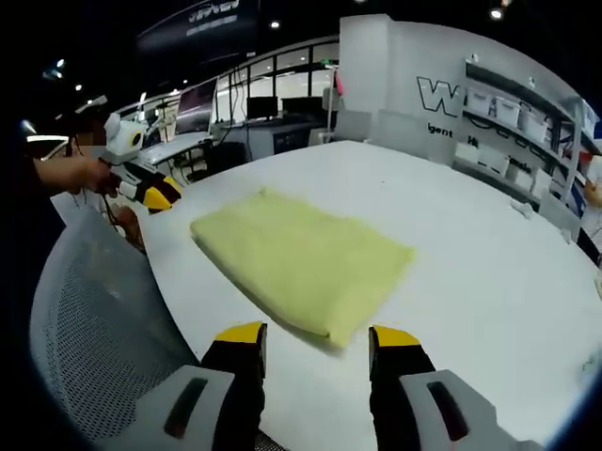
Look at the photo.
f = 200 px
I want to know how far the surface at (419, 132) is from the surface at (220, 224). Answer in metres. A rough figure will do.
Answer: 1.59 meters
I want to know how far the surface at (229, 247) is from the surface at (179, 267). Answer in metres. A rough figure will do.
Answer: 0.09 meters
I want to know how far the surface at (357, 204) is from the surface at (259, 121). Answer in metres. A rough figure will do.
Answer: 2.70 meters
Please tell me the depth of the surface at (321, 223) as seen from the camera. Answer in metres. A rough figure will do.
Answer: 0.36 meters
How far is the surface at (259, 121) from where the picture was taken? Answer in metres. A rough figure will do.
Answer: 2.46 meters
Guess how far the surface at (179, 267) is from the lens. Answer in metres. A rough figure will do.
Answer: 0.27 meters
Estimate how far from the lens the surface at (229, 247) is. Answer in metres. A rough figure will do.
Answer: 0.29 meters
